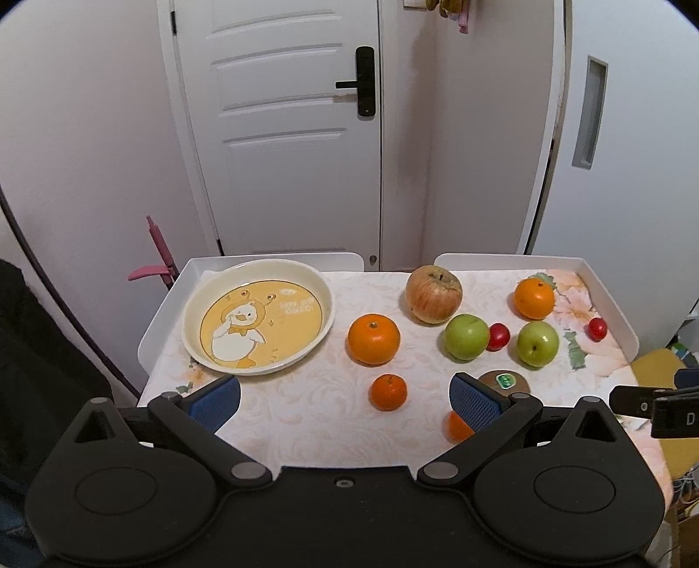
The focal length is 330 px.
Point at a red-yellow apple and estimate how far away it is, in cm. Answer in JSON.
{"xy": [434, 294], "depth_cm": 36.9}
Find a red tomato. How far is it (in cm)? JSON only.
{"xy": [498, 337], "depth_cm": 36.0}
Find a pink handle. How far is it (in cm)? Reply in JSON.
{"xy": [161, 244], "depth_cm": 56.2}
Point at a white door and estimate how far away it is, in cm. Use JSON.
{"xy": [284, 127], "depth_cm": 111.3}
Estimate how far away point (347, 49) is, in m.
0.900
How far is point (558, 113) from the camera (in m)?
0.362
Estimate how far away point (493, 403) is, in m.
0.102
